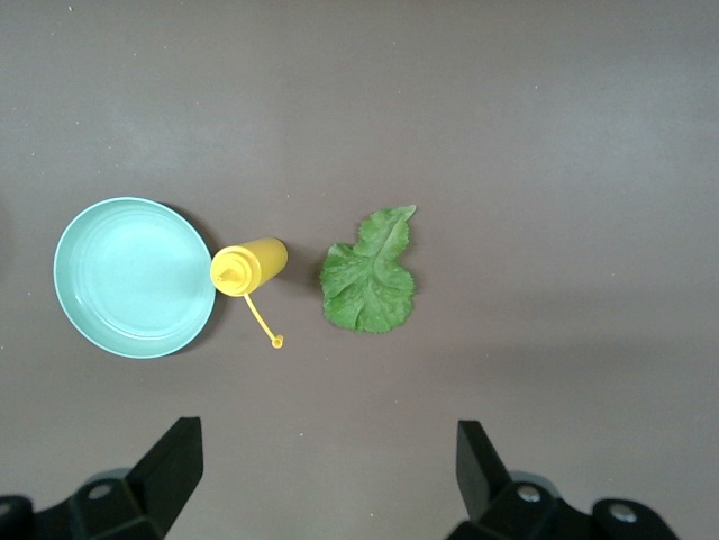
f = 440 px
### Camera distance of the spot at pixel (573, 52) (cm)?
49.2 cm

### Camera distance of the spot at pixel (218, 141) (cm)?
51.8 cm

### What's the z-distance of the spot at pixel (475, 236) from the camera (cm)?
52.9 cm

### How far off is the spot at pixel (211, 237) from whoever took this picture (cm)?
53.8 cm

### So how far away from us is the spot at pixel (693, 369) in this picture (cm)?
54.9 cm

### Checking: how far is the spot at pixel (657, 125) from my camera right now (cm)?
50.2 cm

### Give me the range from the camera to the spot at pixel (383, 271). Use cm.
52.6 cm

